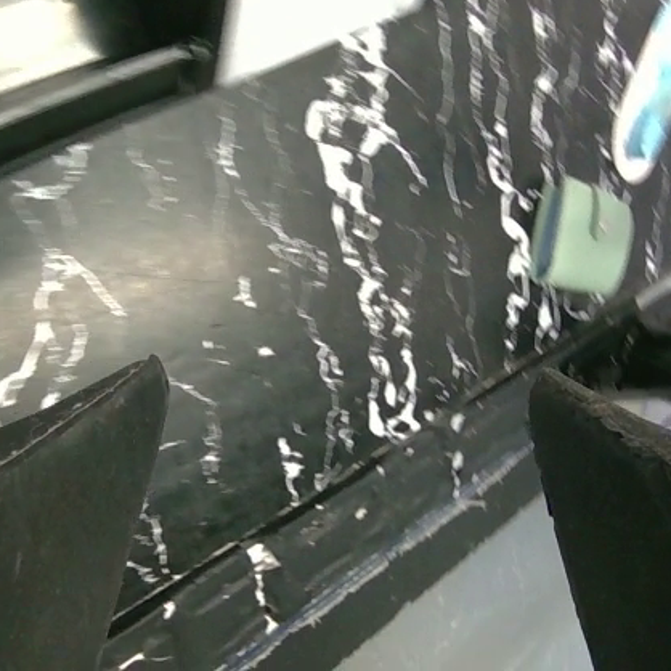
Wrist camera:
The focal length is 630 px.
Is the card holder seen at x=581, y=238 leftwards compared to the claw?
No.

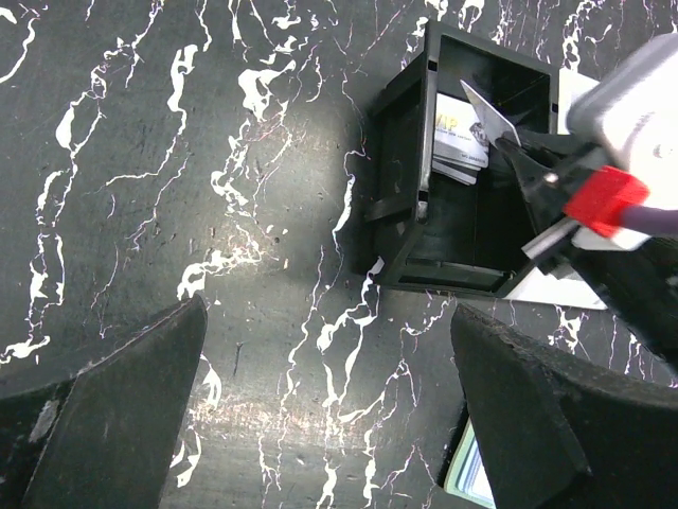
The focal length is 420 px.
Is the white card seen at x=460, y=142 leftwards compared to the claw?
No.

